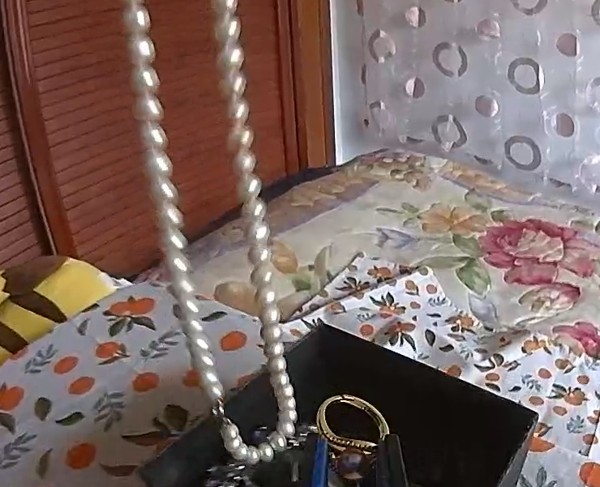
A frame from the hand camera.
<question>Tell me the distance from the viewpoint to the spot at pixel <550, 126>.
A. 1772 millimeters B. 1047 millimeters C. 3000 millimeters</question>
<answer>A.</answer>
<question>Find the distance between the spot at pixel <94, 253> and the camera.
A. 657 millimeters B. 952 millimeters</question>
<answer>B.</answer>
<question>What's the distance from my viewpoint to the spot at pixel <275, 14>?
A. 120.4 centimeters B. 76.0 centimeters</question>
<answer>A.</answer>
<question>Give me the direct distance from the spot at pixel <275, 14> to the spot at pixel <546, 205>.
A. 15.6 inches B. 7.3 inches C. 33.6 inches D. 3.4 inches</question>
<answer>C.</answer>
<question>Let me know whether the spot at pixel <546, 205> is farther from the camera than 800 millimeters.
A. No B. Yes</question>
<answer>B.</answer>
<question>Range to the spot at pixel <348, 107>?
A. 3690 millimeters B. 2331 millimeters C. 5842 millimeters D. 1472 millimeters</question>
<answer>B.</answer>
